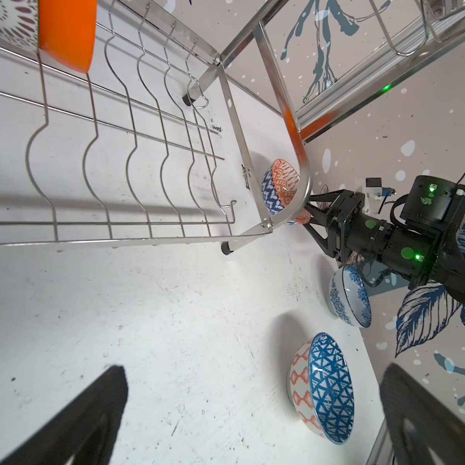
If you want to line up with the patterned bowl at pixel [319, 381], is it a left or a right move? I'd say right.
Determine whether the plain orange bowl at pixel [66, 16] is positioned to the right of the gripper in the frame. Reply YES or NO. NO
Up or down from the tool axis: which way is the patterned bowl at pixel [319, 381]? It's down in the gripper's frame.
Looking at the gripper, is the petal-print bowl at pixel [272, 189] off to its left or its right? Easy: right.
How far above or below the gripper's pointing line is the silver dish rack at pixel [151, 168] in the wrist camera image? Around 0.8 cm up, I think.
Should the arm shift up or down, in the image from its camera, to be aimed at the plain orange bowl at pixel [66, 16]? Shift up.
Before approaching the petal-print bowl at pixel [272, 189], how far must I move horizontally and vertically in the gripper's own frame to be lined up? Move 3.7 cm right and 5.1 cm down.
